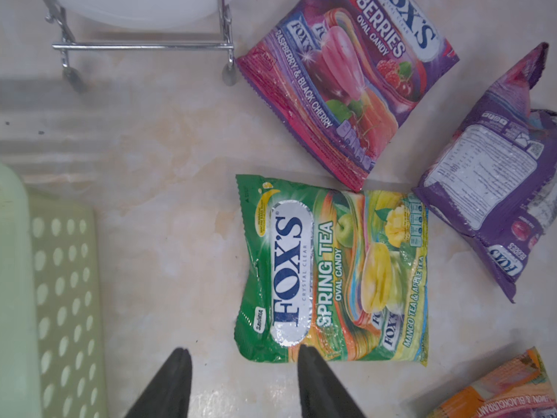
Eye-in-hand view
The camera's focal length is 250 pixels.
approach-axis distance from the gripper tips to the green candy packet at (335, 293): 8.5 centimetres
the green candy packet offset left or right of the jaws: right 6.9 centimetres
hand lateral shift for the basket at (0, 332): left 16.5 centimetres
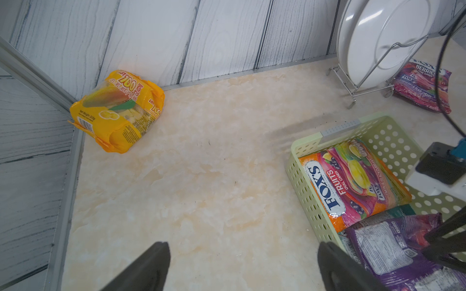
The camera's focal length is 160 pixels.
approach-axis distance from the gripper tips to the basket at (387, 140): 22.6 centimetres
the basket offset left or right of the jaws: right 28.4 centimetres
